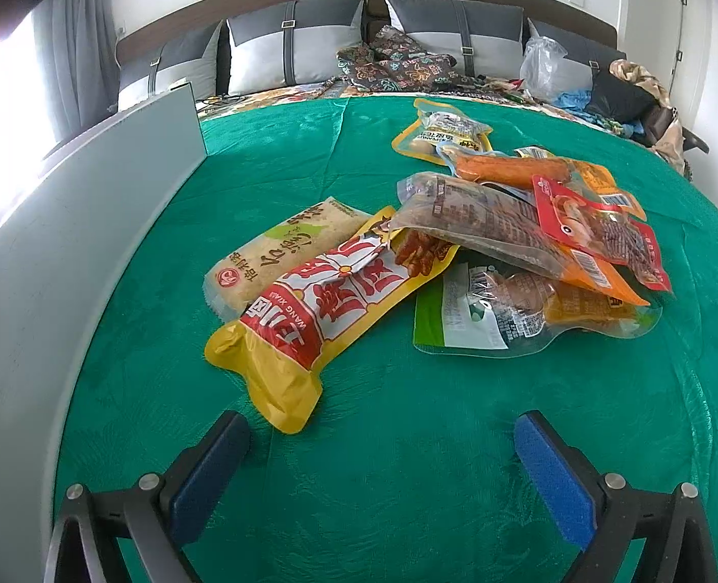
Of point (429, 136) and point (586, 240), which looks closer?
point (586, 240)

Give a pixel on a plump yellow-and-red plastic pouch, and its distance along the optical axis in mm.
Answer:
(320,310), 127 mm

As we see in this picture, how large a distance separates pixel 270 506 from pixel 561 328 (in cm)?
13.8

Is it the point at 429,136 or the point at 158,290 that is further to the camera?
the point at 429,136

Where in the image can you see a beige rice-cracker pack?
(279, 251)

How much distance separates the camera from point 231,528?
8.2cm

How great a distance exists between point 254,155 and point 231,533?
0.33 metres

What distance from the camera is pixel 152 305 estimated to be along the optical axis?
0.16m

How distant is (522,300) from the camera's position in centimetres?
12.5

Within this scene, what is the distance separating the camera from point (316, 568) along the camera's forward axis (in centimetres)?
7.3

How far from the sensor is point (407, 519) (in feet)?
0.28

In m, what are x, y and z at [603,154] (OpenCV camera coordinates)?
(0.355, -0.218, 0.329)

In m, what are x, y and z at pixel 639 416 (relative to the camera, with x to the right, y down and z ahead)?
(0.132, 0.056, 0.094)

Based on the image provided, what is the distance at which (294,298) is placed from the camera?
0.12m

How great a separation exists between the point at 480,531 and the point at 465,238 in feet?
0.36

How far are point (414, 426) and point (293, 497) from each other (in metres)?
0.05

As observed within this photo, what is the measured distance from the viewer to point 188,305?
0.522 ft

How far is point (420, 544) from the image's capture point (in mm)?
77

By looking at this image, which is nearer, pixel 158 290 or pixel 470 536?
pixel 470 536
